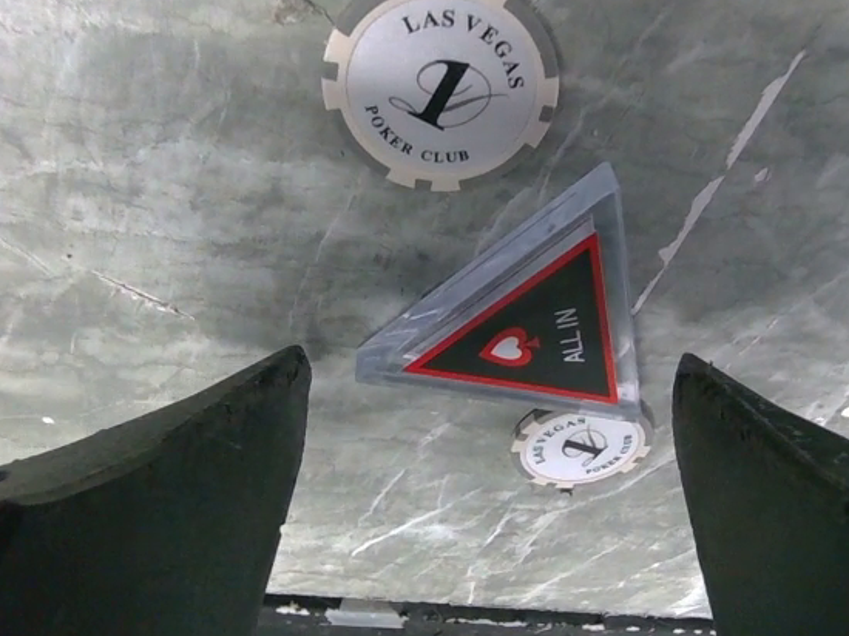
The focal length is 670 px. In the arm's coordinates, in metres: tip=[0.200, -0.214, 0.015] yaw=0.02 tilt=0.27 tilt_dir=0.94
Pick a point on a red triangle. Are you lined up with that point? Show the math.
Red triangle: at (534, 345)
Spot straight below the gripper: (489, 361)
Error right in the picture ~ 0.010 m
Error up in the picture ~ 0.004 m
Picture right, in the arm's axes = (cos(yaw), sin(yaw)) = (cos(0.02), sin(0.02)) = (1.000, 0.020)
Picture up, in the arm's axes = (-sin(yaw), cos(yaw)) = (-0.020, 1.000)
Move = error right * picture right + error up * picture up = 0.010 * (1.000, 0.020) + 0.004 * (-0.020, 1.000) = (0.010, 0.004) m
Target = tip + move = (0.200, -0.214) + (0.010, 0.004) = (0.210, -0.210) m
Distance to move = sqrt(0.010**2 + 0.004**2) = 0.011 m
Lined up (within 0.02 m)? 0.011 < 0.02, so yes
